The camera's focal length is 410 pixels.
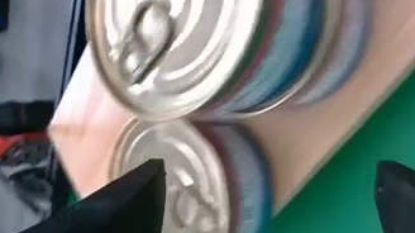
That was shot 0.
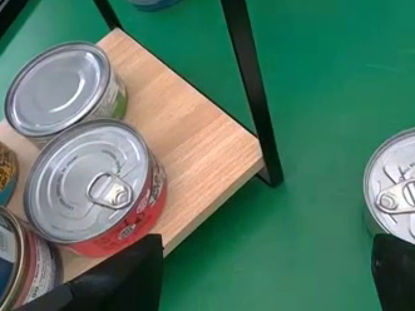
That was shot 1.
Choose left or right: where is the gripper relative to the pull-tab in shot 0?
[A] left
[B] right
B

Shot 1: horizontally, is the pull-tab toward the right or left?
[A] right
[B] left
B

